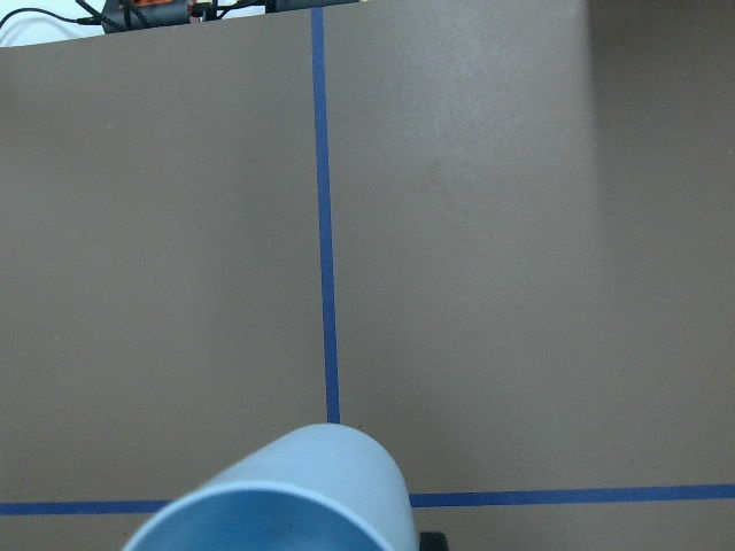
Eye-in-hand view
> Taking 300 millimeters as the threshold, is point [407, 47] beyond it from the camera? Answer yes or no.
yes
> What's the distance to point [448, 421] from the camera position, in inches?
The camera is 16 inches from point [448, 421].
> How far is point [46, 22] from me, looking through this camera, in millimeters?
545 millimeters or so.
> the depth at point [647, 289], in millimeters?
Estimated at 396 millimeters.
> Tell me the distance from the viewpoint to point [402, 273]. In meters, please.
I'd estimate 0.42 meters.
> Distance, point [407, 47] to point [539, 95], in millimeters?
About 112 millimeters, straight-line.
